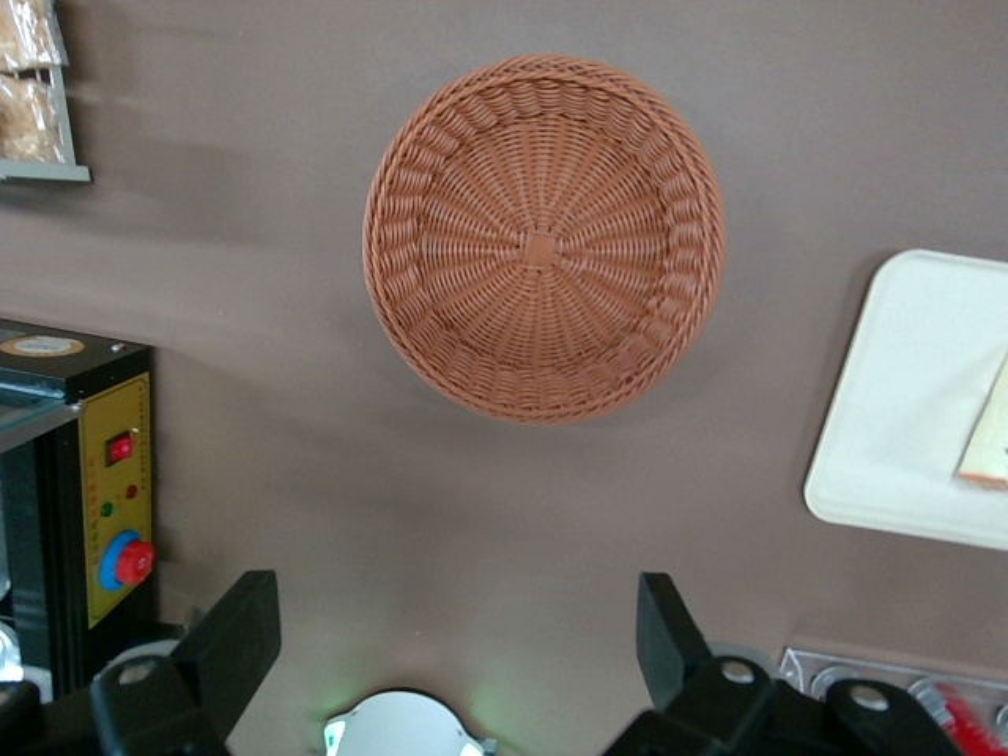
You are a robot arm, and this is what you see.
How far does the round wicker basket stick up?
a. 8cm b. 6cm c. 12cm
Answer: b
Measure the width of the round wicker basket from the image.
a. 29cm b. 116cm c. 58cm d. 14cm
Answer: a
